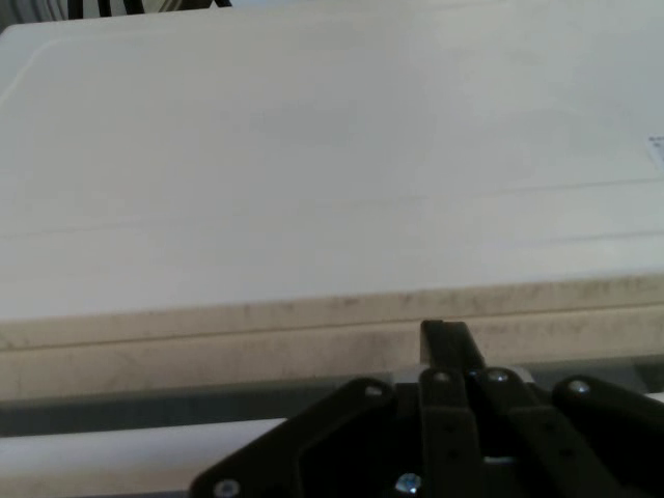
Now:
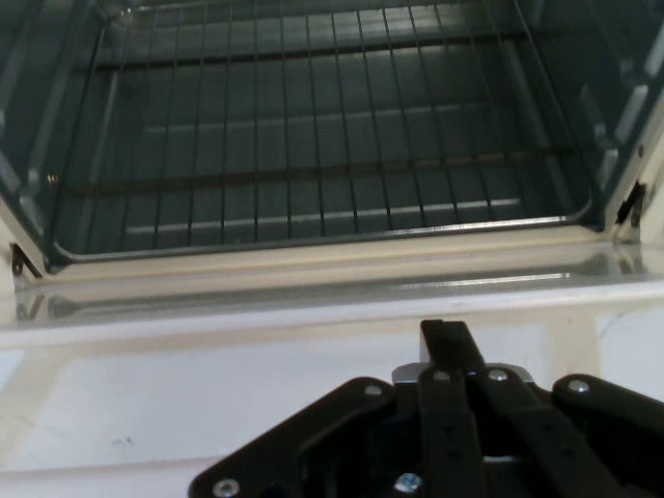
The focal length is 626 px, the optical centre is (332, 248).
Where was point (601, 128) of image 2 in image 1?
hidden
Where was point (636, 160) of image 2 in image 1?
out of view
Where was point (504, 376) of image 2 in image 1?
on the gripper
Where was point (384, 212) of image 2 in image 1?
out of view
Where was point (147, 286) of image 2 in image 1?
out of view
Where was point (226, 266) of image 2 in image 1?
out of view
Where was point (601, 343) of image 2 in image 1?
out of view
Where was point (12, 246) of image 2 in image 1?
out of view
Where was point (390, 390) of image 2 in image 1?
on the gripper
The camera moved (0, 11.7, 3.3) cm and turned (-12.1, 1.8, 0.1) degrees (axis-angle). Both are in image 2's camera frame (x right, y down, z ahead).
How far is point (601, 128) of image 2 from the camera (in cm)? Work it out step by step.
Match in image 1: hidden, so can't triangulate
Depth by eye ~ 40.1 cm
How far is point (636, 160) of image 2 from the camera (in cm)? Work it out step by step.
Match in image 1: out of view, so can't triangulate
Depth by eye ~ 36.7 cm
